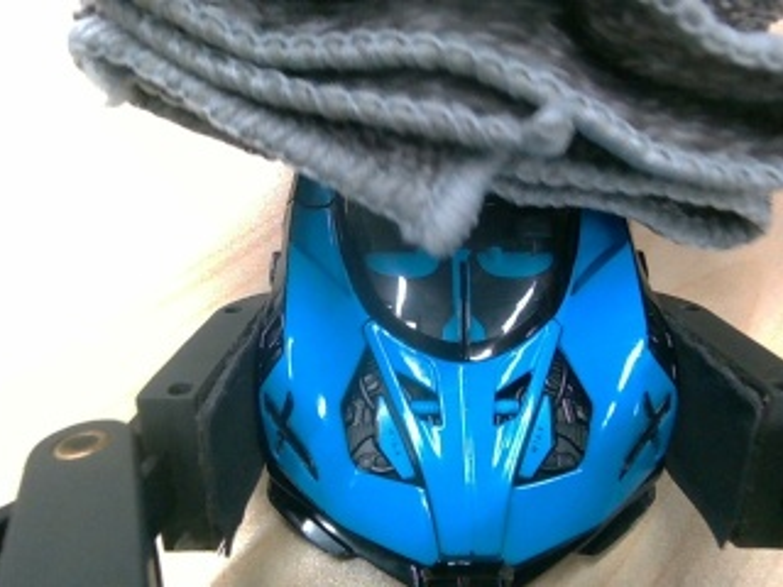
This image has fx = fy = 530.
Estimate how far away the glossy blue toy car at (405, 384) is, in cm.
7.5
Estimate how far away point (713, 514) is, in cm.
7.1
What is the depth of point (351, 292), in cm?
8.0
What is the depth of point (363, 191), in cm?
6.3
